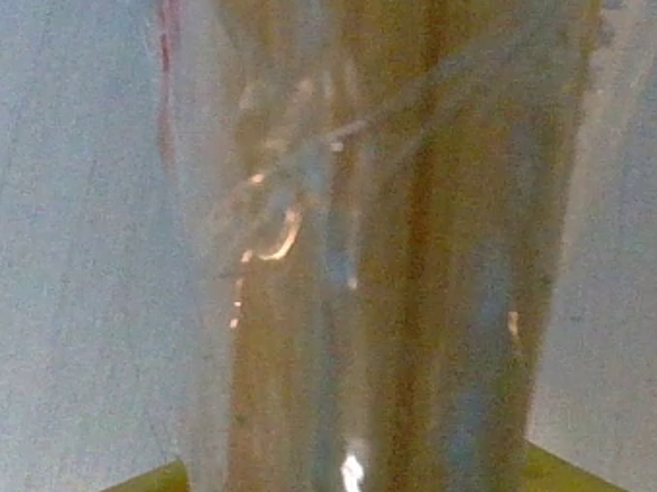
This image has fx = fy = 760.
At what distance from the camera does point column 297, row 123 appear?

approximately 68 mm

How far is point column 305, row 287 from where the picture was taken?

approximately 65 mm

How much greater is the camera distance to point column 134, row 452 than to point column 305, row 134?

approximately 60 mm

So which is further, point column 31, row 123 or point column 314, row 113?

point column 31, row 123

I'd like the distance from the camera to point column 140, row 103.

approximately 134 mm

